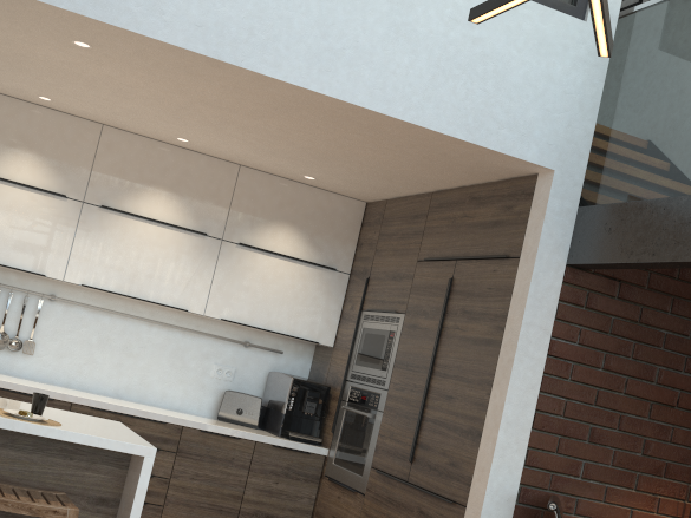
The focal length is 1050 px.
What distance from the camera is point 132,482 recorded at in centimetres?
409

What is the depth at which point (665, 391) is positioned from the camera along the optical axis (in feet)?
16.3

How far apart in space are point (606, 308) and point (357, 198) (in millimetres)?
2192

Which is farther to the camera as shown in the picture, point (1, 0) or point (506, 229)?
point (506, 229)

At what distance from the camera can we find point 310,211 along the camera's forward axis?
6.52 meters

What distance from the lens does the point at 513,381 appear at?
4.65m

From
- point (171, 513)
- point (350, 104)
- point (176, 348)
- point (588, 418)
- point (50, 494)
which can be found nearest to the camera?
point (50, 494)

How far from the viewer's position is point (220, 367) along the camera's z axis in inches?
260

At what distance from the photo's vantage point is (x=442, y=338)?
5303 millimetres

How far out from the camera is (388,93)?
14.6 ft

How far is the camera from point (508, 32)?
4.67 meters

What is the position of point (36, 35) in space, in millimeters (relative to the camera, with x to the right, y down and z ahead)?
(-1322, -954, 4412)

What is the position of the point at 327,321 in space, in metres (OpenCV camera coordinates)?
(-0.11, 0.39, 6.55)

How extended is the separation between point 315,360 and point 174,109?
2.21 metres

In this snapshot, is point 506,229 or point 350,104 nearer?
point 350,104

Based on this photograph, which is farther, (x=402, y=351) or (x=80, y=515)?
(x=402, y=351)

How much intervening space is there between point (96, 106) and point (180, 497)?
7.35 ft

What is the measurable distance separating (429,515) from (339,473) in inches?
44.3

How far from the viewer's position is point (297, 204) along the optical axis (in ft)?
21.3

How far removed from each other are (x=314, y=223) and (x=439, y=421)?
6.11 ft

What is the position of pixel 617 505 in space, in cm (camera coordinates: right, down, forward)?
(124, 113, 486)

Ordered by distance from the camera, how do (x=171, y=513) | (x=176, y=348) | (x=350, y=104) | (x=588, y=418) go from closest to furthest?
(x=350, y=104) < (x=588, y=418) < (x=171, y=513) < (x=176, y=348)

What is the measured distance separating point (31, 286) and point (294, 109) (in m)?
2.37
